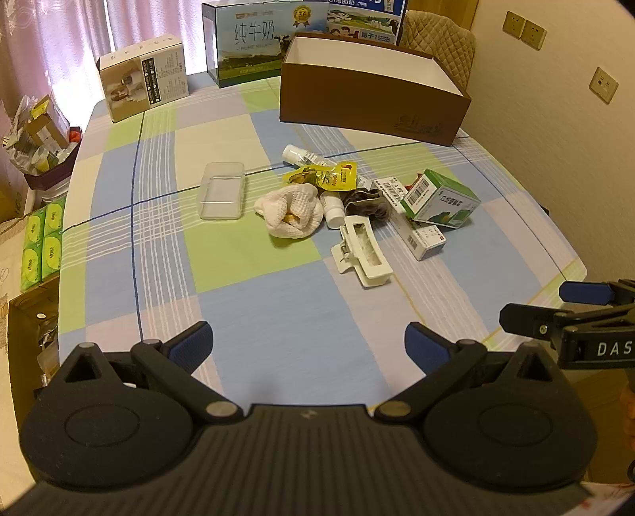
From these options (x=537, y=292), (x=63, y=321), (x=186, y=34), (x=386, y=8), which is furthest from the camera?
(x=186, y=34)

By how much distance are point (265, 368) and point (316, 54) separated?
66.3 centimetres

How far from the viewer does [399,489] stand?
37mm

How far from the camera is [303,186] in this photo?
1.091 ft

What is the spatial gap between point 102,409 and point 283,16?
712mm

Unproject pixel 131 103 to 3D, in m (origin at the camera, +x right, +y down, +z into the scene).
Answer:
(-0.370, -0.311, 0.476)

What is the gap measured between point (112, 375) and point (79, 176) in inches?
20.06

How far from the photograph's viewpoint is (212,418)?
5.7 centimetres

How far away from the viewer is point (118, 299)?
289 millimetres

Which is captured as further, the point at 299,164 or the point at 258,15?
the point at 258,15

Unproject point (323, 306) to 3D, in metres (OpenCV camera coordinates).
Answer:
(0.014, 0.055, 0.311)

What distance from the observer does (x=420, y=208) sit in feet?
1.04

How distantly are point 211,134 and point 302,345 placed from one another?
0.39 m

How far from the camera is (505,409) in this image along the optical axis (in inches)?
2.01

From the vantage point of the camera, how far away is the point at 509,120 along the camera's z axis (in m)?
0.83

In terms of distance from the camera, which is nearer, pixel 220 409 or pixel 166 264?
pixel 220 409

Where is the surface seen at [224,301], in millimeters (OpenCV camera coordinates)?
(-91, 50, 304)

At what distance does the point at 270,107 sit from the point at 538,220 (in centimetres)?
55.9

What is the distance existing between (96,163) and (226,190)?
27.8 cm

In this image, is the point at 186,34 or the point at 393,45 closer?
the point at 393,45

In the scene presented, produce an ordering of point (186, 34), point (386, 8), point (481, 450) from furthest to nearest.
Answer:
point (186, 34) → point (386, 8) → point (481, 450)

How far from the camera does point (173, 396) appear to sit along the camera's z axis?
6.5cm

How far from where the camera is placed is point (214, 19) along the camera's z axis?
43.2 cm
